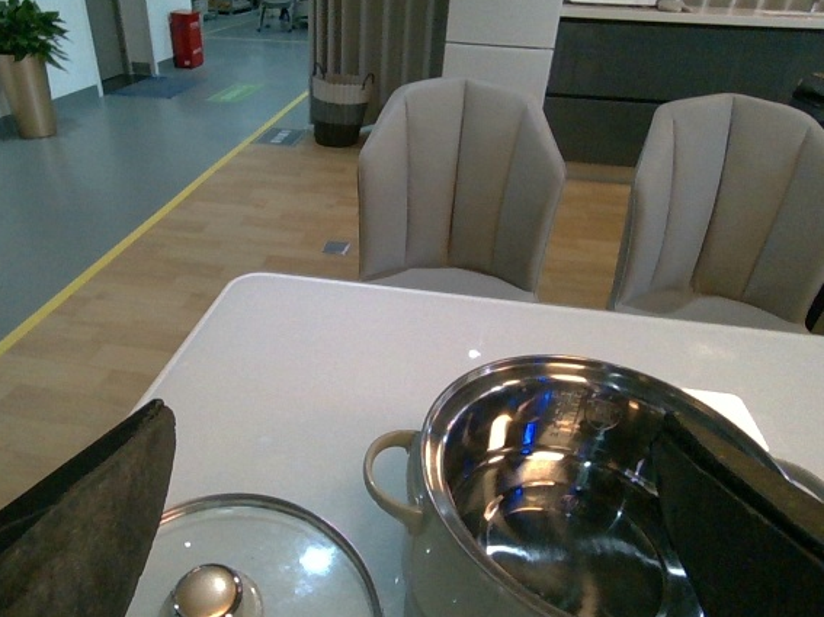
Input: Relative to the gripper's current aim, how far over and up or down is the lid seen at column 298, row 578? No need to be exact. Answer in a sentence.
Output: Slide 2 inches to the left and 13 inches down.
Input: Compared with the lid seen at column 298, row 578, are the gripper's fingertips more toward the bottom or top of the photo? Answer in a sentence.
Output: The gripper's fingertips are nearer the top of the photo than the lid seen at column 298, row 578.
